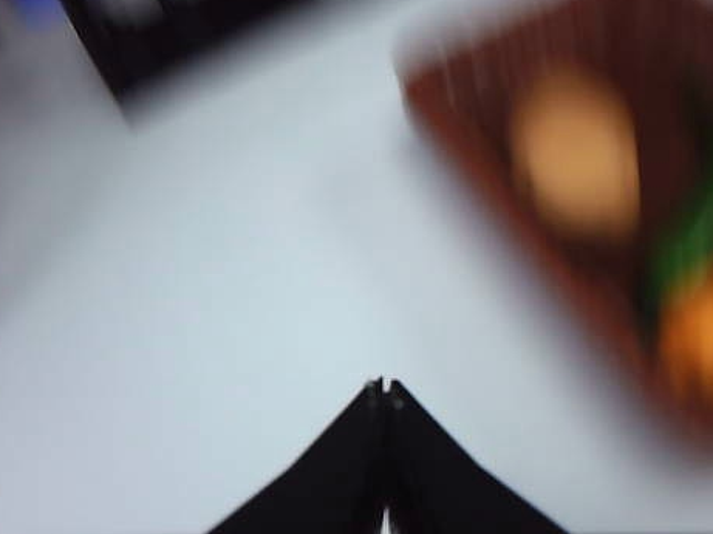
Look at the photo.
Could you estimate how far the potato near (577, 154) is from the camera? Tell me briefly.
The camera is 33.7 cm from the potato near (577, 154).

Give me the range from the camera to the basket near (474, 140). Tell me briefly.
It's 37.7 cm away.

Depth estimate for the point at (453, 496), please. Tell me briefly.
Close to 8.7 cm.

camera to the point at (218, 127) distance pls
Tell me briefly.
Its depth is about 54.2 cm.

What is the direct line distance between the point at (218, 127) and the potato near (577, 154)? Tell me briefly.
Best guess: 29.9 cm.

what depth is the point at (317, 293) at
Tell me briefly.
Looks like 42.3 cm.

